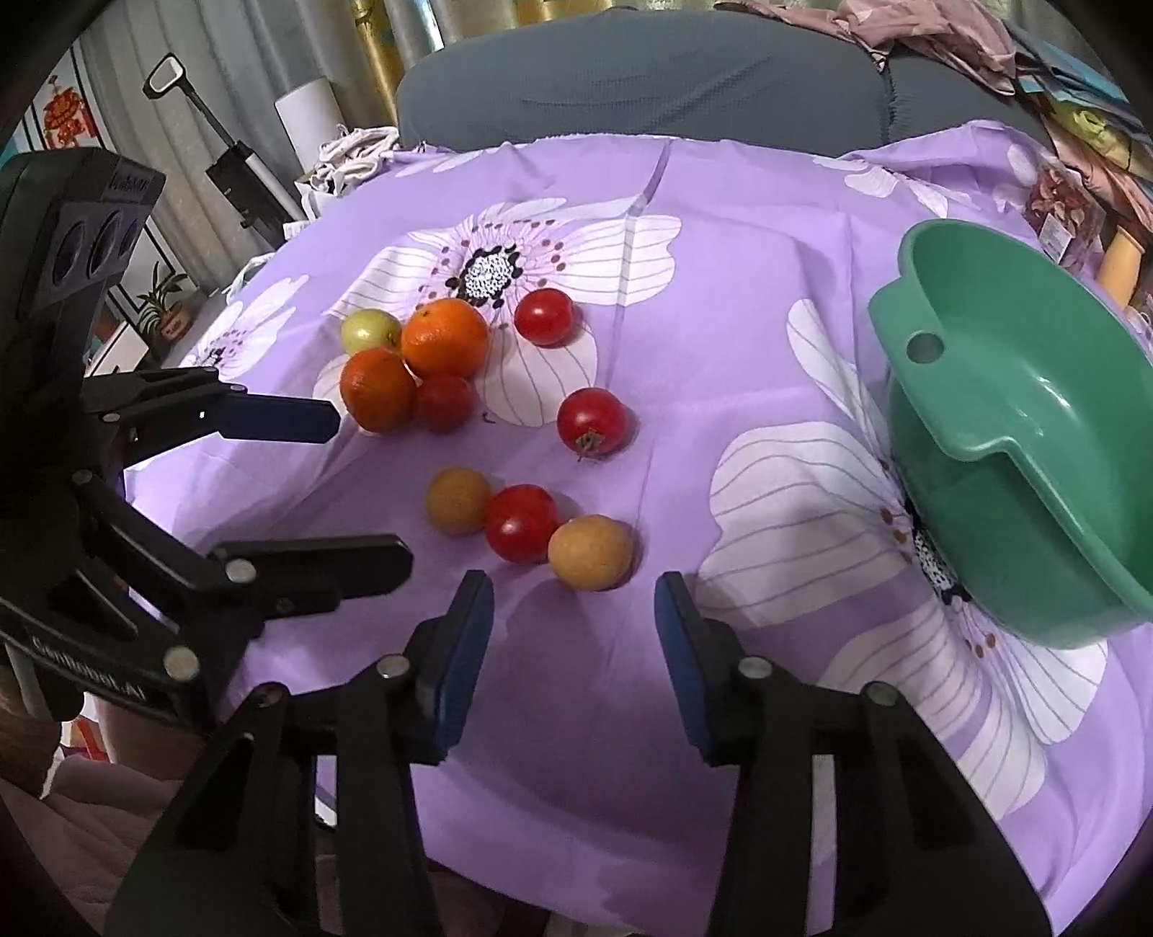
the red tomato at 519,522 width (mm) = 26
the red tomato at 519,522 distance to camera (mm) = 146
